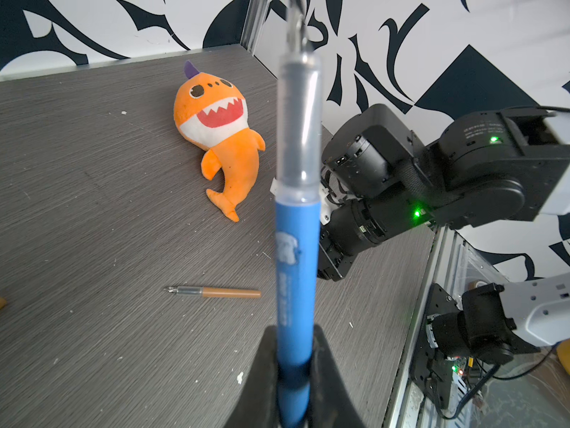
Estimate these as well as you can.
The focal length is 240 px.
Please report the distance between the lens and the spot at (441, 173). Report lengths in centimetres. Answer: ~20.5 cm.
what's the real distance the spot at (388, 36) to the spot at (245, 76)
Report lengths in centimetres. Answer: ~34.2 cm.
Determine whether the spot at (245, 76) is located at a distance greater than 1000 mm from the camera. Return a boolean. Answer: False
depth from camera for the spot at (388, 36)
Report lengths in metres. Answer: ~0.506 m.
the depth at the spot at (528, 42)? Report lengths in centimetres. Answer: ~39.1 cm.
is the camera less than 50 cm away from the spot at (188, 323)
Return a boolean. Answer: True
